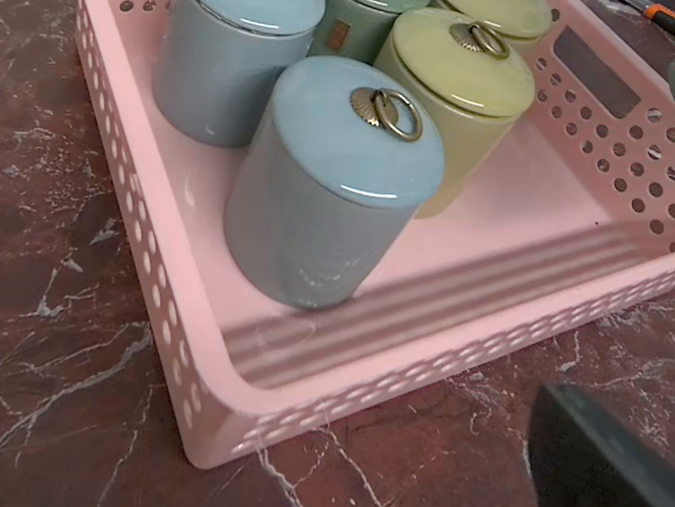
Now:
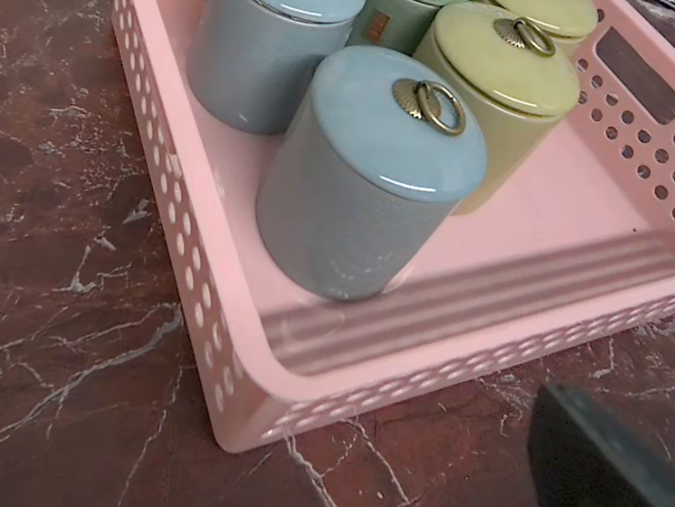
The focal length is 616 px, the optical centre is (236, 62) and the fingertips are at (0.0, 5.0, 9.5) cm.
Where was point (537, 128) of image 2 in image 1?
[494, 129]
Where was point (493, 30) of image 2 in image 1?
[449, 35]
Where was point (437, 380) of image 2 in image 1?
[405, 383]
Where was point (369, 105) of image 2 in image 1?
[328, 115]
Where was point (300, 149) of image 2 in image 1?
[263, 161]
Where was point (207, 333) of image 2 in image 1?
[174, 350]
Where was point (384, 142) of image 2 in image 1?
[344, 151]
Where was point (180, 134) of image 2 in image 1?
[140, 153]
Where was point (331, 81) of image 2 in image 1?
[291, 93]
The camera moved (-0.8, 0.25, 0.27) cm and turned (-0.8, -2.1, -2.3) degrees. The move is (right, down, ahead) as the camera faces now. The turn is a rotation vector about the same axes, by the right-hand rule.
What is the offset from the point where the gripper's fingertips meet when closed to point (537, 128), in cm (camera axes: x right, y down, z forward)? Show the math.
Match in image 1: (494, 129)
Lens distortion: small
With the camera's turn undone = (494, 129) rotated by (0.8, 2.1, 2.3) degrees = (518, 132)
Parallax in x = 518 - 537 = -19 px
Pixels from centre = 518 - 236 = 282 px
Depth = (focal length · move right - pixels from centre · move ahead) / parallax = (616 · (-0.8) - 282 · 0.27) / (-19) = (-492.8 - 76.14) / (-19) = -568.94 / (-19) = 29.9 cm
Right of the camera ≈ 14.6 cm
Down from the camera ≈ 3.0 cm
Offset = (right, down, depth) - fingertips = (14.6, 3.0, 29.9) - (0.0, 5.0, 9.5) = (14.6, -2.0, 20.4) cm
Between the fingers? no
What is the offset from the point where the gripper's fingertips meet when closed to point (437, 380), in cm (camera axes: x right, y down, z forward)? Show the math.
Match in image 1: (405, 383)
Lens distortion: small
With the camera's turn undone = (405, 383) rotated by (0.8, 2.1, 2.3) degrees = (415, 382)
Parallax in x = 415 - 437 = -22 px
Pixels from centre = 415 - 236 = 179 px
Depth = (focal length · move right - pixels from centre · move ahead) / parallax = (616 · (-0.8) - 179 · 0.27) / (-22) = (-492.8 - 48.33) / (-22) = -541.13 / (-22) = 24.6 cm
Right of the camera ≈ 8.1 cm
Down from the camera ≈ 11.9 cm
Offset = (right, down, depth) - fingertips = (8.1, 11.9, 24.6) - (0.0, 5.0, 9.5) = (8.1, 6.9, 15.1) cm
Between the fingers? no
